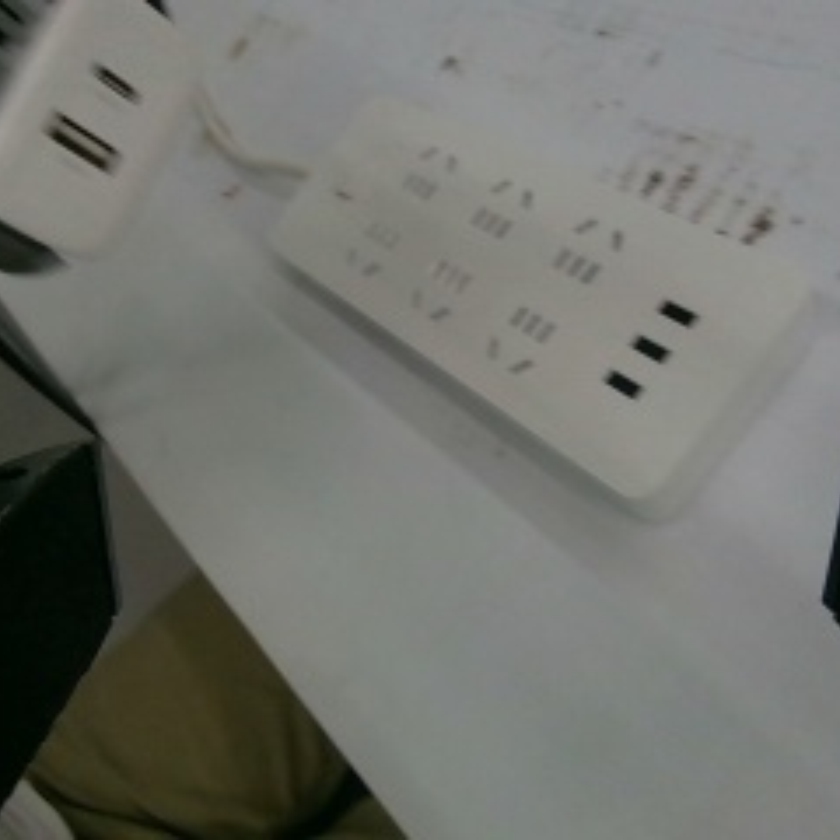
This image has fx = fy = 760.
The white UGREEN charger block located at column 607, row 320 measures 8 cm across.
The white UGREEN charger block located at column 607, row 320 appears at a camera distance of 25 cm.
